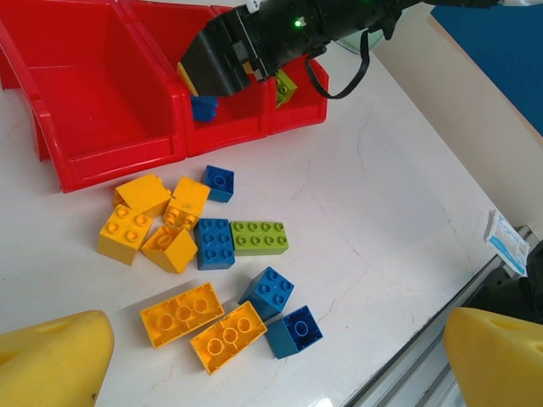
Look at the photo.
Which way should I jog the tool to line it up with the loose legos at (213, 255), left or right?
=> left
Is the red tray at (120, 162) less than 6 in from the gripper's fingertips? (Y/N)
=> N
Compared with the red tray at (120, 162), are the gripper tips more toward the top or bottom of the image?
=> bottom
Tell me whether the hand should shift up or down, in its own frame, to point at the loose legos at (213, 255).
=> down
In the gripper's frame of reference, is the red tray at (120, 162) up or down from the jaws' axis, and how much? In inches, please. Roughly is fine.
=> 1 in down
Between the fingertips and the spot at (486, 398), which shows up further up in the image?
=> the fingertips
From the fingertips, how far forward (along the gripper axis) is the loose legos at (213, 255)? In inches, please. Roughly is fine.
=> 8 in
